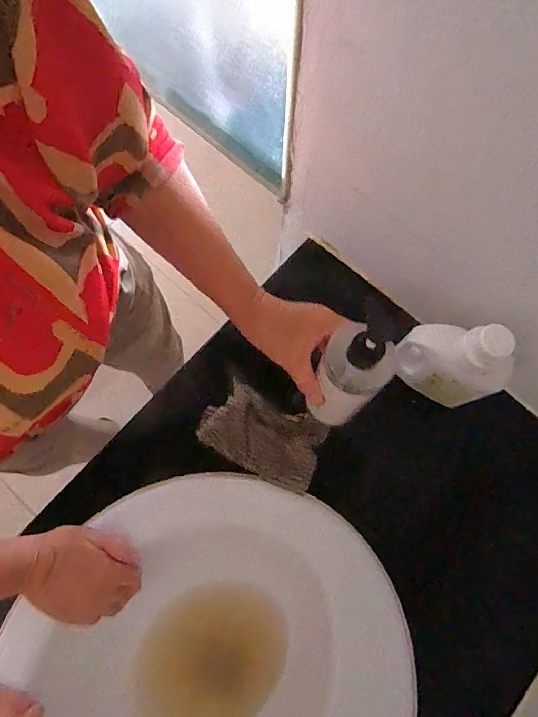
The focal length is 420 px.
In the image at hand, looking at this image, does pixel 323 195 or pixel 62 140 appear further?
pixel 323 195

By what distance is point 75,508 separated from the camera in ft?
1.631

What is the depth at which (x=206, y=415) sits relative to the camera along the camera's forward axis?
54.7 centimetres

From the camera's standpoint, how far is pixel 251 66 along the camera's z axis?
0.454 m

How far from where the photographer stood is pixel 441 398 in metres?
0.525

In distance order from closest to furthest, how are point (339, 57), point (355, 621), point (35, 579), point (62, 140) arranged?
point (62, 140)
point (339, 57)
point (35, 579)
point (355, 621)

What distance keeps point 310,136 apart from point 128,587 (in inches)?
22.02

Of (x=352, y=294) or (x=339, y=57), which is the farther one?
(x=352, y=294)

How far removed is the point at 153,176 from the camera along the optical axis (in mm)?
374

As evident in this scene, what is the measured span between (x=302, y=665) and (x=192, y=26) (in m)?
0.760

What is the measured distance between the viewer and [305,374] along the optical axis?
440 millimetres

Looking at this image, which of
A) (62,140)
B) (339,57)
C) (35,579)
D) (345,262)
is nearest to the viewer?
(62,140)

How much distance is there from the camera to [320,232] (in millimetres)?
603

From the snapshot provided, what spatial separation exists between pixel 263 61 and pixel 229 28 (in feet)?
0.162

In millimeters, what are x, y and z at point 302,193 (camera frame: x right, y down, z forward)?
(45, -220, 567)

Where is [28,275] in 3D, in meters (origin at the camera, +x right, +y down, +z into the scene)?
(-0.134, -0.046, 0.234)

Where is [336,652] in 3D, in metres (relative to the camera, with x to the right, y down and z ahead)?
(0.082, 0.358, 0.512)

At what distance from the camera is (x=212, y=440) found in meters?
0.538

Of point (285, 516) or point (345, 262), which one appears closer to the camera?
point (285, 516)

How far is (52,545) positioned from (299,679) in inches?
13.32

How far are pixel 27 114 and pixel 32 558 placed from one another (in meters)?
0.430

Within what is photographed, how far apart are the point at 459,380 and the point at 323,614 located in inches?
13.19

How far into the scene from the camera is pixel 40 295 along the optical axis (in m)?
0.250
